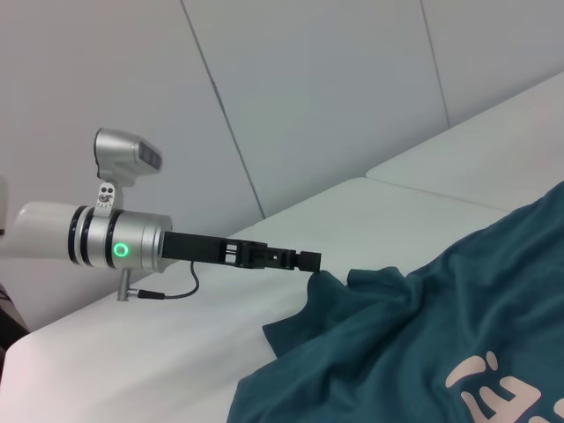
The pale panelled wall @ (334,98) is at a depth of 90.1cm.
Behind the shirt @ (422,352), at a greater camera distance, sits pixel (317,307), by 10.6cm.
Pixel (347,331) is at a depth of 47.9cm.
